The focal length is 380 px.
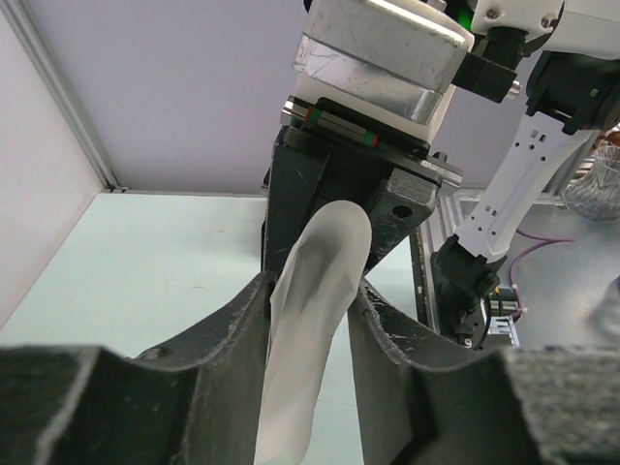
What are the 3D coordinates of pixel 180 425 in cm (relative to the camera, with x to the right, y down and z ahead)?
(-2.0, 2.9, 5.6)

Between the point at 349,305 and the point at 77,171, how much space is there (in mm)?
888

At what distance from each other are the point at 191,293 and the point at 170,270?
0.07 metres

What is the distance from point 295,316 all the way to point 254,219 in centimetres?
67.5

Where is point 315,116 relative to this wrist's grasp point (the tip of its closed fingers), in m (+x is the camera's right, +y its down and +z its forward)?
(0.003, -0.066, 0.003)

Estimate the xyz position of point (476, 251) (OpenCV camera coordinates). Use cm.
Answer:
(22.1, 2.2, 51.1)

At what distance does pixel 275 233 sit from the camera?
185 millimetres

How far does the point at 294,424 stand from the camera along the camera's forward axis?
0.14m

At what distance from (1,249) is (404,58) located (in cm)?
78.2

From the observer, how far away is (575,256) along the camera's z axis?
701 millimetres

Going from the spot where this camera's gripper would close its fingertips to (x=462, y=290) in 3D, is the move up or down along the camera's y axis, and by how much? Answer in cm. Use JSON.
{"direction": "down", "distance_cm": 6.3}

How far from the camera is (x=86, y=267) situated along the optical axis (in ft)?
2.37

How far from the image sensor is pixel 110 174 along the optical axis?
0.92m

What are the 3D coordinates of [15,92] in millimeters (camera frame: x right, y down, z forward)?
(-532, -255, 670)

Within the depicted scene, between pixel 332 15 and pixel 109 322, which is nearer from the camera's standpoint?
pixel 332 15

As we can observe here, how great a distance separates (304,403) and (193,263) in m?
0.63

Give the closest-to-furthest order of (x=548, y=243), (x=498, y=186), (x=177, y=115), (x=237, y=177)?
(x=498, y=186) → (x=548, y=243) → (x=177, y=115) → (x=237, y=177)

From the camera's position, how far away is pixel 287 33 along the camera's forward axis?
648 millimetres

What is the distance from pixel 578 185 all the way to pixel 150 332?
87.2 centimetres

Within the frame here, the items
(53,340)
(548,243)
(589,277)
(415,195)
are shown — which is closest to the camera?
(415,195)

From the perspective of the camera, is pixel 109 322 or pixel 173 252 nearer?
pixel 109 322

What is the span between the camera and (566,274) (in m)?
0.67

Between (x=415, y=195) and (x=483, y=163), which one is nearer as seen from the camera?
(x=415, y=195)

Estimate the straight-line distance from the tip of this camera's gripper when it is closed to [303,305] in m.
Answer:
0.01

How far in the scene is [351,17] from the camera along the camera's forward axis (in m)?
0.10

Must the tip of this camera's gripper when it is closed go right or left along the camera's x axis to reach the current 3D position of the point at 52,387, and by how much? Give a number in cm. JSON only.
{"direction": "left", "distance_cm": 2.1}

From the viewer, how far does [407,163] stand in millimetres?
152
